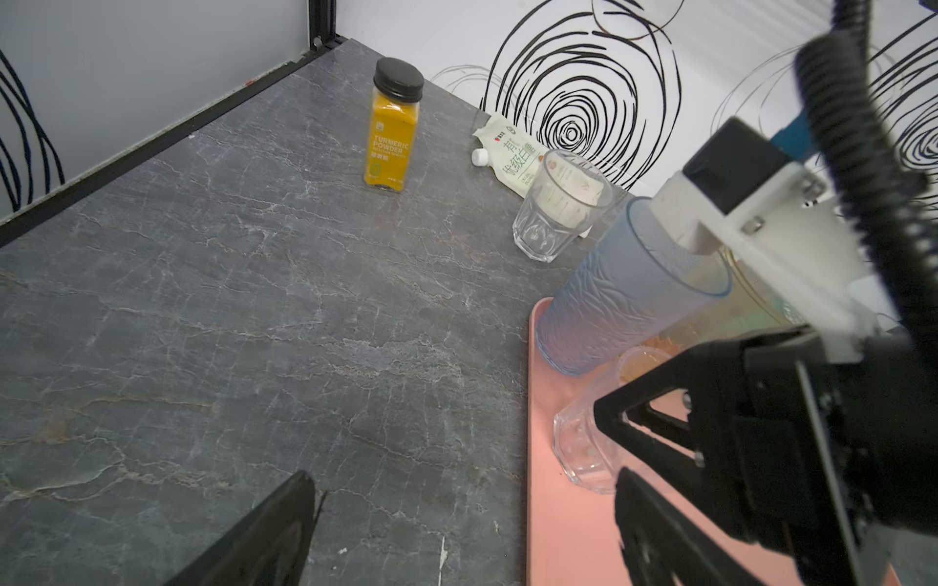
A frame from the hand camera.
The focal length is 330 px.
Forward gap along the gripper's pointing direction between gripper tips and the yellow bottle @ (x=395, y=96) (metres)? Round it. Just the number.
0.26
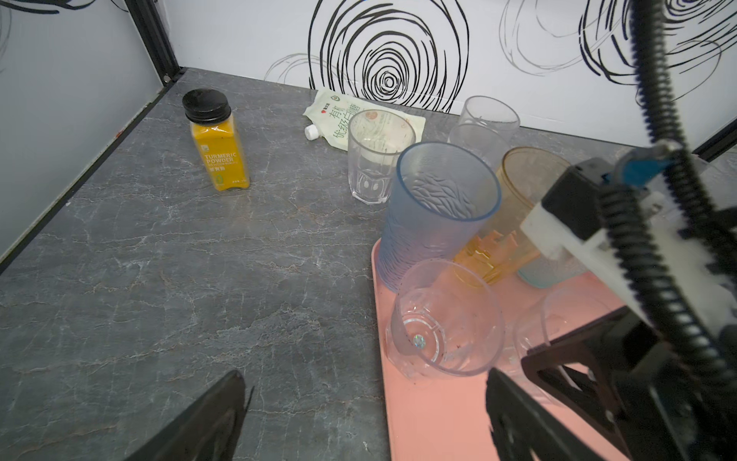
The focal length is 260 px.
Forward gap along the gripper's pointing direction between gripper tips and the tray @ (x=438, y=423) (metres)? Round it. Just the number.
0.07
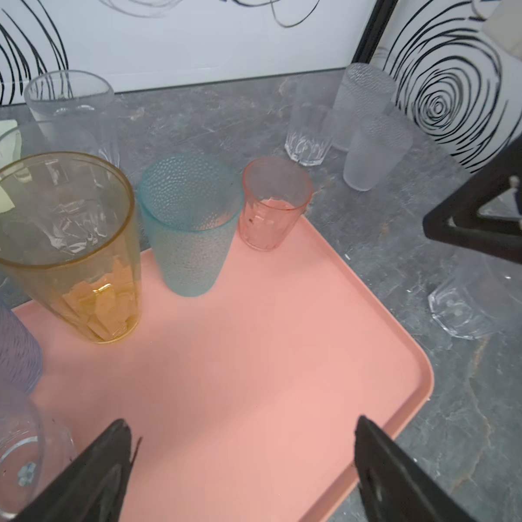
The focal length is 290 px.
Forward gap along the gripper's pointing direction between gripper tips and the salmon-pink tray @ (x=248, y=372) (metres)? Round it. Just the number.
0.14
